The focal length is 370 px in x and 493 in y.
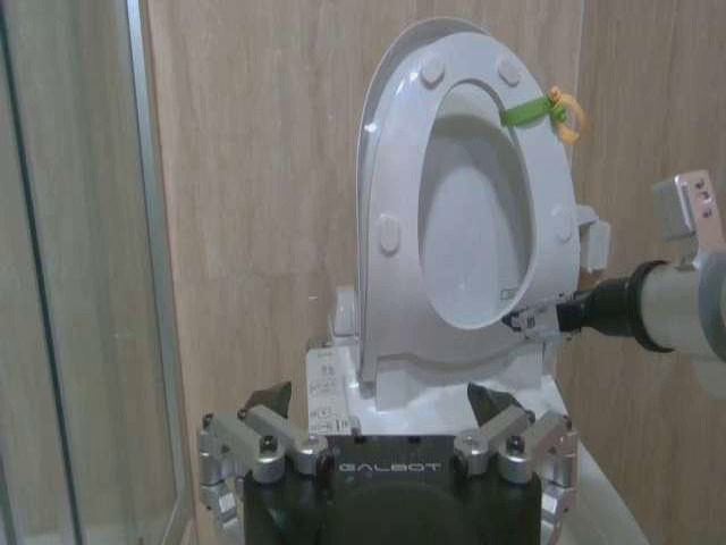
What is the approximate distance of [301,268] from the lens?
0.958 m

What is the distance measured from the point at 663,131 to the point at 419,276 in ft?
2.065

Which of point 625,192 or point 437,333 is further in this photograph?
point 625,192

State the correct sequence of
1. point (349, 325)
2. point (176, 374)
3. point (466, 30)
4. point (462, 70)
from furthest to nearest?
point (176, 374), point (349, 325), point (466, 30), point (462, 70)

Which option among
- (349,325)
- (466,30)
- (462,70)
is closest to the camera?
(462,70)

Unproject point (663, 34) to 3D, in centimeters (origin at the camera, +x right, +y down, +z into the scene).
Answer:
(63.2, -38.5, 77.4)

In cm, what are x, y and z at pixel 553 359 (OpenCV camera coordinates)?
(36.5, 12.1, 71.3)

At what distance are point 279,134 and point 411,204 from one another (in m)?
0.473

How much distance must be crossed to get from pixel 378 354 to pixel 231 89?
608 millimetres

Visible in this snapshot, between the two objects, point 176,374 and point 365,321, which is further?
point 176,374

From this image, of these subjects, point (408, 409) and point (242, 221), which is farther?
point (242, 221)

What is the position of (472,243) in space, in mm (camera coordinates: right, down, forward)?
(204, -47, 703)

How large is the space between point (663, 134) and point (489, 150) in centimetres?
42.9

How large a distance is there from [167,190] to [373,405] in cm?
63.9

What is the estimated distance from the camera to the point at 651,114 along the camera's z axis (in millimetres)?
802

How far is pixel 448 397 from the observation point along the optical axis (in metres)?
0.696

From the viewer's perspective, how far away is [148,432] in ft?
2.805

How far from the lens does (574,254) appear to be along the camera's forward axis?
0.620 metres

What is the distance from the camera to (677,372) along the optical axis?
30.43 inches

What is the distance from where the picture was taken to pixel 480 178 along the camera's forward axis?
2.280 feet

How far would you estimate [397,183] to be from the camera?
1.884 ft

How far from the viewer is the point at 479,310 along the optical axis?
713 millimetres

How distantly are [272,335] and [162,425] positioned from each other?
11.87 inches
